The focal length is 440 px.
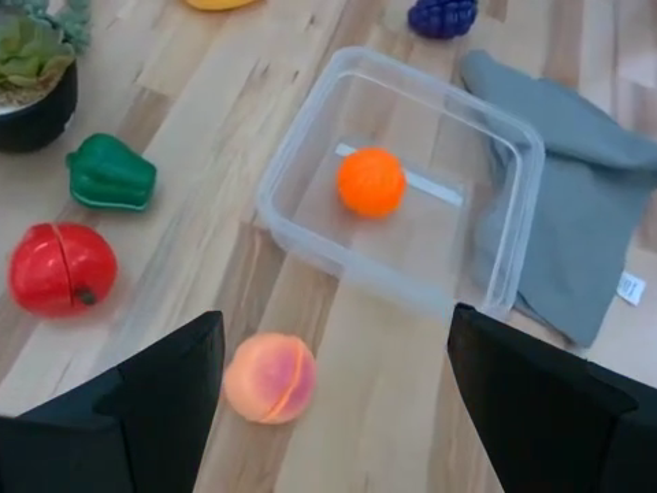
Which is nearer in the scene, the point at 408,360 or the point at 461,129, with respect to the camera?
the point at 408,360

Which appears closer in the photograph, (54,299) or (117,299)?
(54,299)

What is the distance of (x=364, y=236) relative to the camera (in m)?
0.347

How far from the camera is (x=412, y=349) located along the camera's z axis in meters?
0.318

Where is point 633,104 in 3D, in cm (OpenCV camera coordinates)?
(32.0, -14.9, 49.2)

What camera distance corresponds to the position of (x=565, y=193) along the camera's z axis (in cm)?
37.9

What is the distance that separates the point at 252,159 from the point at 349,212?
8.8cm

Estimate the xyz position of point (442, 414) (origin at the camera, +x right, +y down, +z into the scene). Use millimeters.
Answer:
(76, 113, 304)

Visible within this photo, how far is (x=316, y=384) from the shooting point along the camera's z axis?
29.2cm

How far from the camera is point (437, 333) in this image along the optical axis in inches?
12.89

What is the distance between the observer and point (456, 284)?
34.8 centimetres

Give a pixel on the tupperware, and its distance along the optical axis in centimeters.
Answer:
(508, 206), 33.0 centimeters

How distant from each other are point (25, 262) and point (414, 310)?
0.832 ft

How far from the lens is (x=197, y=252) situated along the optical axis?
0.309 m

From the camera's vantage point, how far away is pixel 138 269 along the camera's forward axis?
294 millimetres

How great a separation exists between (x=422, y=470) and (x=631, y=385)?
9.81 inches

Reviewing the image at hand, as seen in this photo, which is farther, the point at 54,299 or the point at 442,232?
the point at 442,232

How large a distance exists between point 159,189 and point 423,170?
0.218 m
